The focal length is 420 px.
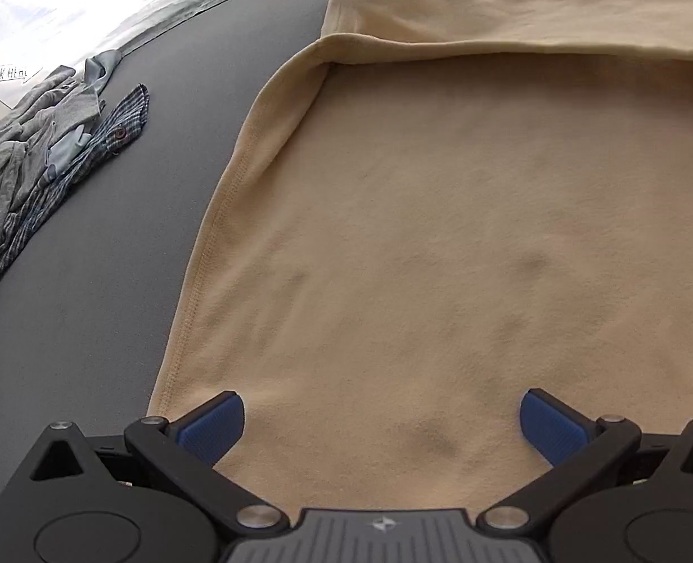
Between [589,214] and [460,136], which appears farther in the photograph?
[460,136]

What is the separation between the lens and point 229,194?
0.249 metres

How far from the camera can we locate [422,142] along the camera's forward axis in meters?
0.217

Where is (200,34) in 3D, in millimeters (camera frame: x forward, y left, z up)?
(467, 200, 328)

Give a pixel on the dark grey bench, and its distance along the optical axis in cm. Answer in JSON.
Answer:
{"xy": [100, 235], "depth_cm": 33.1}

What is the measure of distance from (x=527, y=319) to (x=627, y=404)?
0.053m

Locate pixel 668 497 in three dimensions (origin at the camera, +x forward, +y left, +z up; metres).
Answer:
(0.050, -0.056, -0.038)

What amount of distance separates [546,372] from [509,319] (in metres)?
0.026

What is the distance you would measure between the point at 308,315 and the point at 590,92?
19.5cm

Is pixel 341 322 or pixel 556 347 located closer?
pixel 556 347

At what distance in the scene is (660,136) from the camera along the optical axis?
16.1 cm

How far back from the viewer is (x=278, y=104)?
0.266 m

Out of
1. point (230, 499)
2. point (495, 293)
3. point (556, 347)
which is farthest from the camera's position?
point (495, 293)

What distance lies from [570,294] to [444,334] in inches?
2.16

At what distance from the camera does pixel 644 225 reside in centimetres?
14.9

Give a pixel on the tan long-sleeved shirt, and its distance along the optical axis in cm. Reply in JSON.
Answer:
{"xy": [495, 235], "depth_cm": 17.7}

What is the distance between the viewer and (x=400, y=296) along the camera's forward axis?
183mm

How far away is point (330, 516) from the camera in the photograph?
6.0 centimetres

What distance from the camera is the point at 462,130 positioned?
21.0 cm
